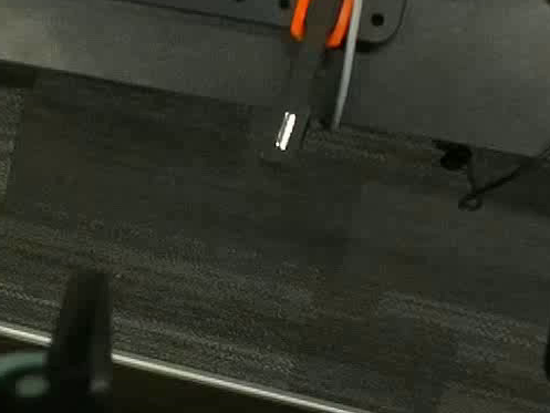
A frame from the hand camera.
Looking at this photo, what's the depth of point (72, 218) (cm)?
~131.2 cm
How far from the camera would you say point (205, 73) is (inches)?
~19.6 in
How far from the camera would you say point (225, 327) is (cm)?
~130.0 cm
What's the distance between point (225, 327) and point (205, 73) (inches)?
~33.4 in
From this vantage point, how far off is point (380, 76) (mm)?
~488 mm
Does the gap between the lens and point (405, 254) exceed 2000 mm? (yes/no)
No
